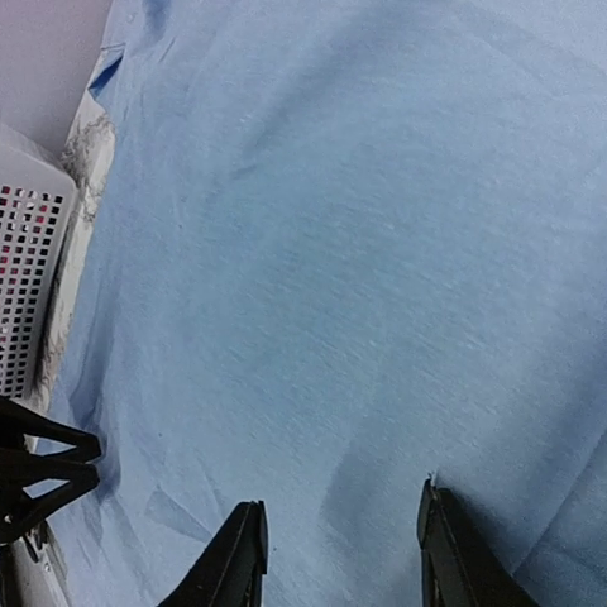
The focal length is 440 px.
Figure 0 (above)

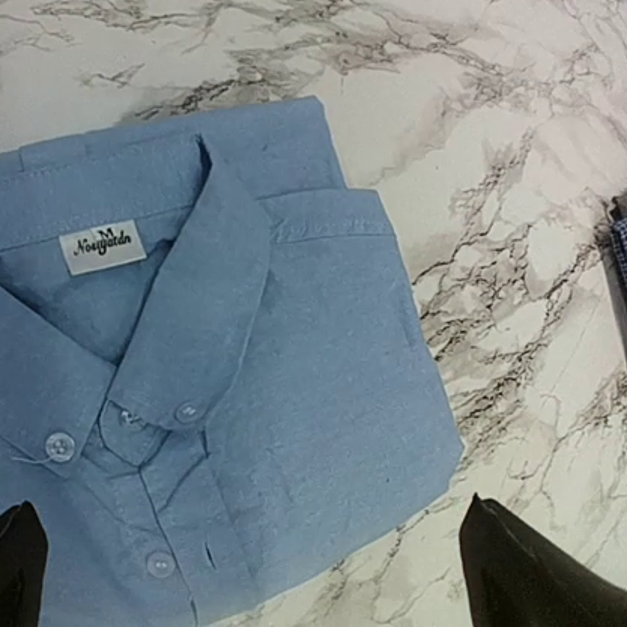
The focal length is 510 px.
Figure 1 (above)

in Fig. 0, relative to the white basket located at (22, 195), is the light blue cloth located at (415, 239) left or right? right
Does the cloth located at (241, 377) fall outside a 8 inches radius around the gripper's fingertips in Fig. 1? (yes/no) no
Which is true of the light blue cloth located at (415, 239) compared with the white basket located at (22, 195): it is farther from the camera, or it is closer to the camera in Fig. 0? closer
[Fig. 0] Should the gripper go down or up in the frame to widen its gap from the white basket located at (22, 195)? down
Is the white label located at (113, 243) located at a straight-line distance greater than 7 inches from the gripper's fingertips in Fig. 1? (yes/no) no
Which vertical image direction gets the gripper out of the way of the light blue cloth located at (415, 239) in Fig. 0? down
